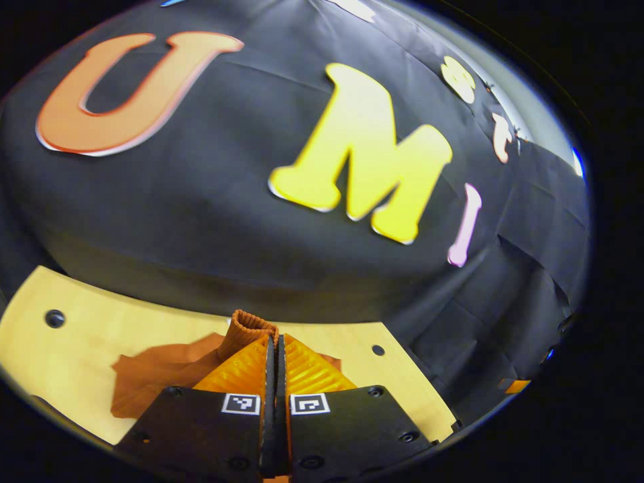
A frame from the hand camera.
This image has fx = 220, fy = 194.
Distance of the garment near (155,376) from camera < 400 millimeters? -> yes
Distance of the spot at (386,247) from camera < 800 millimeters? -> yes
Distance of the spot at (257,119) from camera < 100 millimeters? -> no
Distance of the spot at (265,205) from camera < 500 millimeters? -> yes
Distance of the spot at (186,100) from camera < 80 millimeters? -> no
